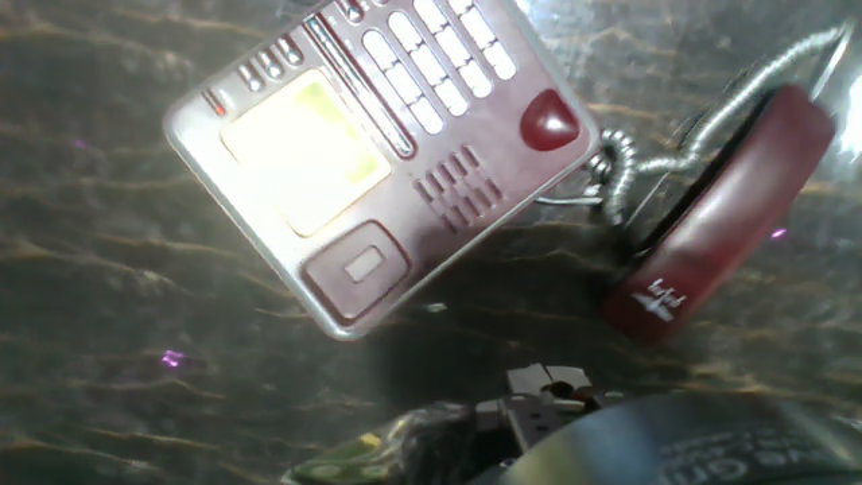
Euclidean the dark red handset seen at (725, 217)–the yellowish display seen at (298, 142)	10.3 inches
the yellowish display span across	2.7 inches
